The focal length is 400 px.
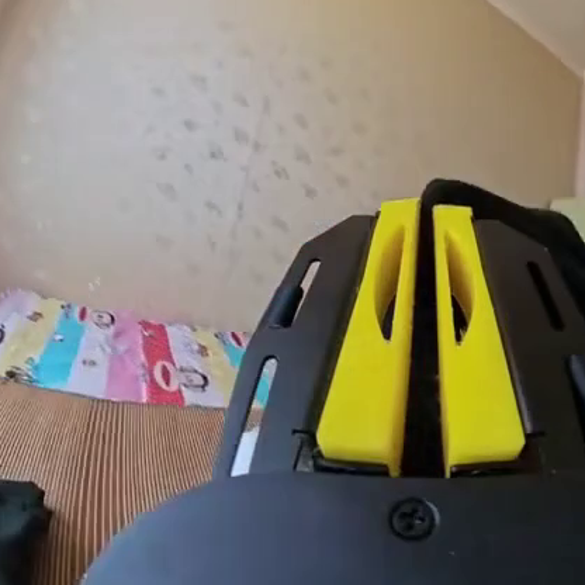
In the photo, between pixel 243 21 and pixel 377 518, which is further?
pixel 243 21

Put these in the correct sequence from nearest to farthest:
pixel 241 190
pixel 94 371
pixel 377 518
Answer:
pixel 377 518
pixel 94 371
pixel 241 190

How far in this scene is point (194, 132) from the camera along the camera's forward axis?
1760 mm

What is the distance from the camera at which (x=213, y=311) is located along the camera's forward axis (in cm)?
200.4

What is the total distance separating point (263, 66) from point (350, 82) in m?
0.48

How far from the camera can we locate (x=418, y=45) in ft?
6.29

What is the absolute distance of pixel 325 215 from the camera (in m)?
2.06

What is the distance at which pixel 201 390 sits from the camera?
135.4cm

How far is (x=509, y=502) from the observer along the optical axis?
0.161 ft

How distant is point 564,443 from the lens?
5.6 centimetres

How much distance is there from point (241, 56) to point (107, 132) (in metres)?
0.71

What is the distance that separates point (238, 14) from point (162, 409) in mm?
1684

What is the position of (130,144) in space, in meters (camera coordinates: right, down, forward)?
(-0.762, -0.609, 1.688)

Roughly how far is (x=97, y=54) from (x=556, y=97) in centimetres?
305.5

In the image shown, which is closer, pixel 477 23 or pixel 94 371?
pixel 94 371

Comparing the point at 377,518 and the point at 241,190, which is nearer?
the point at 377,518

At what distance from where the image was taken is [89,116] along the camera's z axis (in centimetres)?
159.6

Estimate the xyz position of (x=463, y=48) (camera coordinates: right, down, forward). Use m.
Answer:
(0.995, -1.522, 1.996)

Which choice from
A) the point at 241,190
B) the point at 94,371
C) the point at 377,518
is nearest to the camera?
the point at 377,518

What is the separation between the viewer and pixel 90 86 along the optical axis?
1.56m

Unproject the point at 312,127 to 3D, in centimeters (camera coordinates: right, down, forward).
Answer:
(7.3, -82.1, 190.7)

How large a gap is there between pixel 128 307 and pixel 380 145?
153.4cm

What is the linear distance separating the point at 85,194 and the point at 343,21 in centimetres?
153.2
